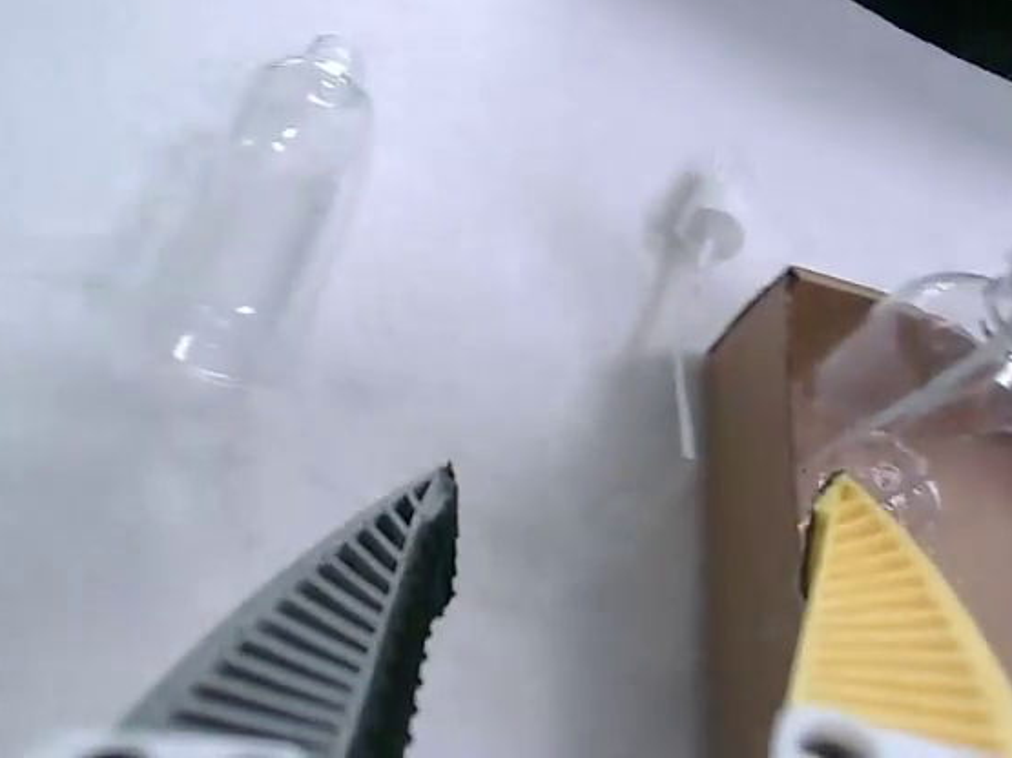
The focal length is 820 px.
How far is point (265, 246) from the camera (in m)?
0.246
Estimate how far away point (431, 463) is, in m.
0.227
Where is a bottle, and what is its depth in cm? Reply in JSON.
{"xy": [267, 212], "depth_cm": 25.3}
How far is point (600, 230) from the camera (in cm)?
29.1
